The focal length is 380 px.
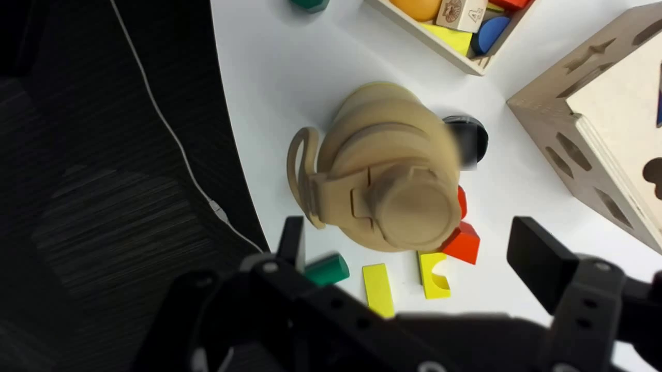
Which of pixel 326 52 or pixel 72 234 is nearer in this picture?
pixel 326 52

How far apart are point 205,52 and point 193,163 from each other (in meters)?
0.312

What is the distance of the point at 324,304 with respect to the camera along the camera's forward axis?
91 millimetres

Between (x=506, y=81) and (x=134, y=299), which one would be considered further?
(x=134, y=299)

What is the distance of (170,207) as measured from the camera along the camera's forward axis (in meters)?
1.157

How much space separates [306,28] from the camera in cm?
38.5

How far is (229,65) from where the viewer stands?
1.310 ft

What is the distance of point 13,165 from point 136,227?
40.1 cm

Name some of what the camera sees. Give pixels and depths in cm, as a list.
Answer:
- lid (417, 211): 17.9 cm

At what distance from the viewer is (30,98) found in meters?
1.073

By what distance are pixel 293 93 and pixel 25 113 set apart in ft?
3.570

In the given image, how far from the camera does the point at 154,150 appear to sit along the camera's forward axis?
110.1 cm

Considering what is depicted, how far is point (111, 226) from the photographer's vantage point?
1.185 metres

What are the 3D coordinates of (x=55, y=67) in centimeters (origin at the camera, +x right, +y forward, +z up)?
(-76.1, 103.9, 32.7)

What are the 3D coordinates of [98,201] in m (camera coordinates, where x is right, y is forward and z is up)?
(-0.721, 1.160, -0.045)

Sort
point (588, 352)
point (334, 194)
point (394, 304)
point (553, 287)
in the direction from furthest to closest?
point (394, 304) → point (334, 194) → point (553, 287) → point (588, 352)

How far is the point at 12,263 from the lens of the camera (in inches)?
49.26

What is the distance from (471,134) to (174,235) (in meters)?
1.050
